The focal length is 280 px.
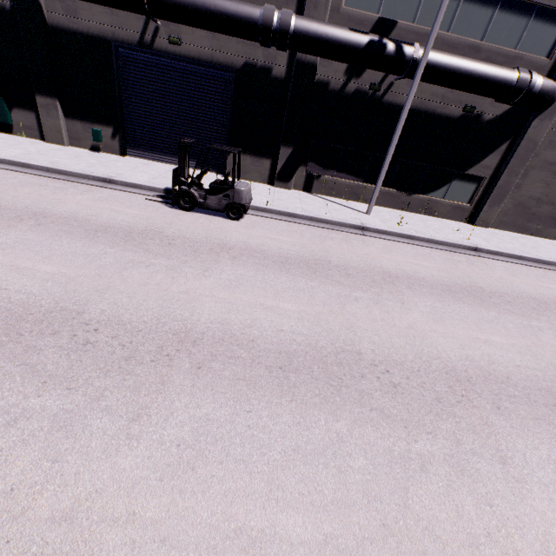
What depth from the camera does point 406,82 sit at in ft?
39.7

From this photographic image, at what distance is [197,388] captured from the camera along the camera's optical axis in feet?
13.0

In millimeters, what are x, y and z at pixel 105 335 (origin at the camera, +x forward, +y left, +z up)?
(4465, 2770, -928)

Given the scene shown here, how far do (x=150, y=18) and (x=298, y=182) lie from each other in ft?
27.9

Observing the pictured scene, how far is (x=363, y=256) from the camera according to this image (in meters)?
9.25

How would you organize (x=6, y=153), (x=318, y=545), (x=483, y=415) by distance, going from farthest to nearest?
1. (x=6, y=153)
2. (x=483, y=415)
3. (x=318, y=545)

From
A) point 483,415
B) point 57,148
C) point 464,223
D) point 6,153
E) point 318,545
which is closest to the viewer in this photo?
point 318,545

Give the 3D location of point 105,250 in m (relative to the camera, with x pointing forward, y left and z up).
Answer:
(6.62, 4.11, 0.65)

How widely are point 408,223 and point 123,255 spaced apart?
1181 centimetres

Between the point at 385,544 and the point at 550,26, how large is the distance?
18.2 m

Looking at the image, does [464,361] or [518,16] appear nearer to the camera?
[464,361]

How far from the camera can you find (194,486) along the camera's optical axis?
2.98 meters

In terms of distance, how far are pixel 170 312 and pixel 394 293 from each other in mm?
5647

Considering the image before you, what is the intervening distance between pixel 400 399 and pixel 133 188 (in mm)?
10975

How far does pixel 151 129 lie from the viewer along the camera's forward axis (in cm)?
1333

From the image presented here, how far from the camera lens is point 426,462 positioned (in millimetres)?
3670

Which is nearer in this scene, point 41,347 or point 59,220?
point 41,347

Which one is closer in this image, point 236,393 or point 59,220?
point 236,393

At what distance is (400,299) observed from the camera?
7270 millimetres

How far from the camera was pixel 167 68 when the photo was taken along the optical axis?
12.1 m

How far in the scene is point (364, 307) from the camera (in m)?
6.59

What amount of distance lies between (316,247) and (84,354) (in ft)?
22.6

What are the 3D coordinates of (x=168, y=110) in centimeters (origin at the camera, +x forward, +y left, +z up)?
(1294, 507, 778)
